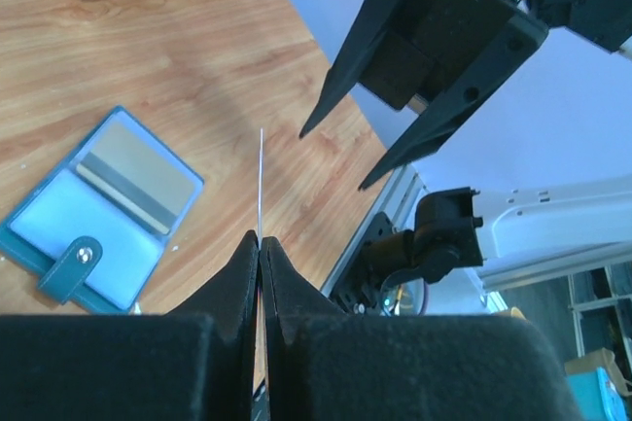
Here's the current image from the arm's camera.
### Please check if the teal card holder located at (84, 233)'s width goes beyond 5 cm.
yes

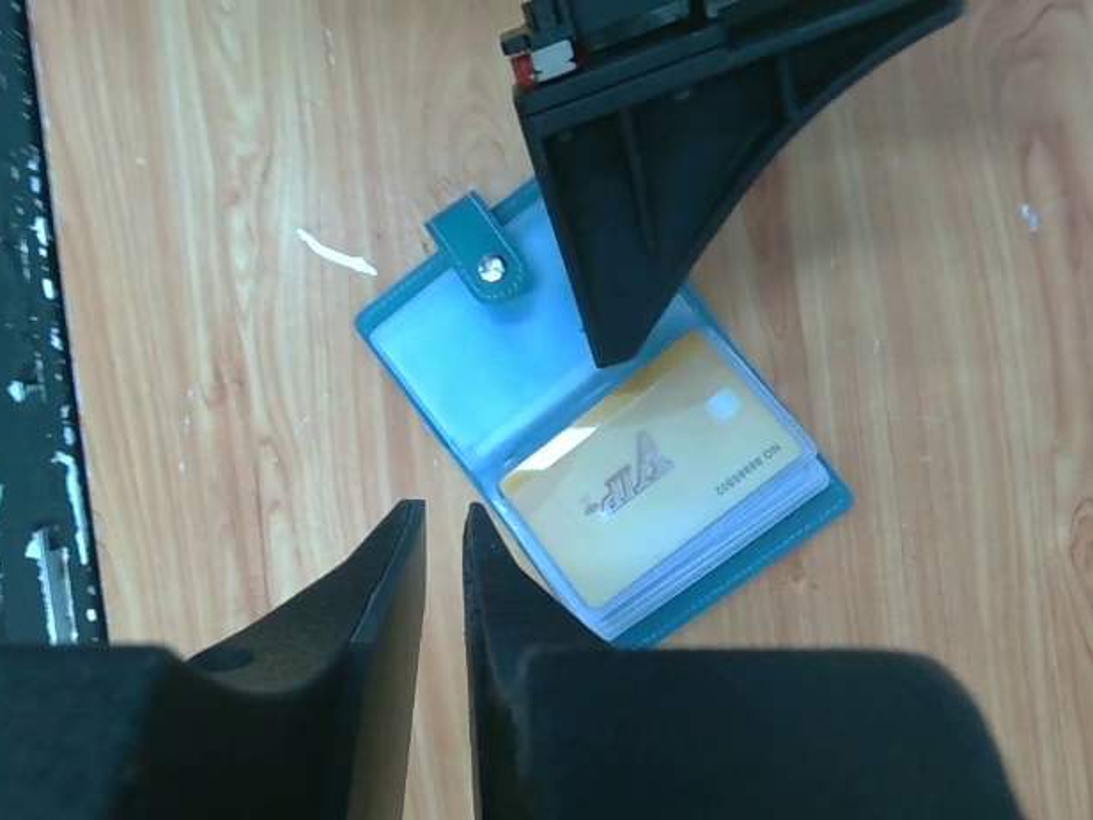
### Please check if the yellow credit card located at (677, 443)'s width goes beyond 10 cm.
no

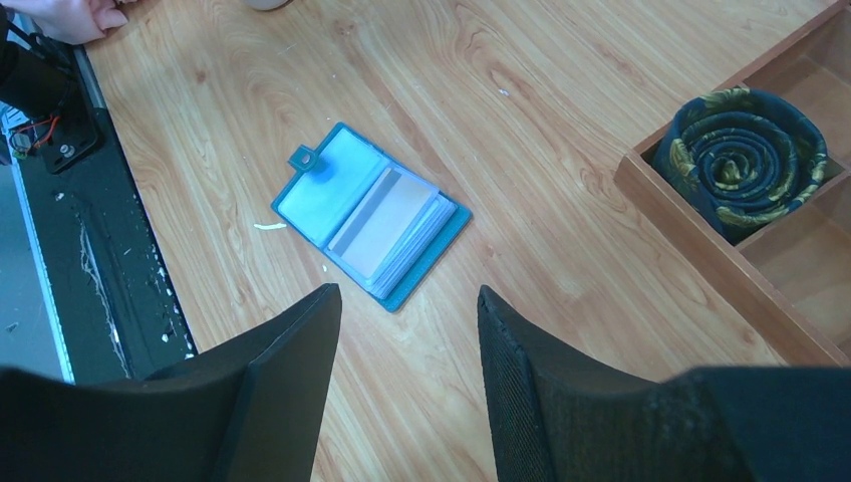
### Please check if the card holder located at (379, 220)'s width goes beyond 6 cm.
yes

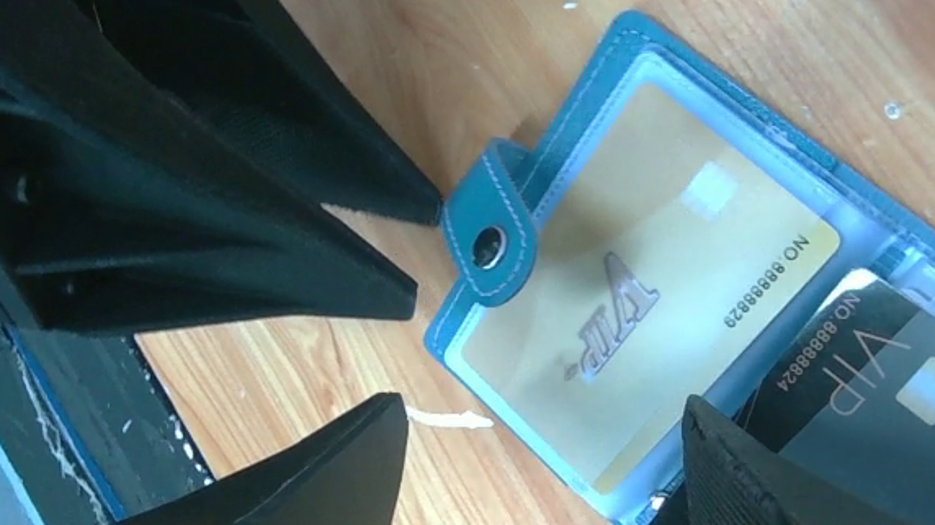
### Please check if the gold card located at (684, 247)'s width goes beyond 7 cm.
no

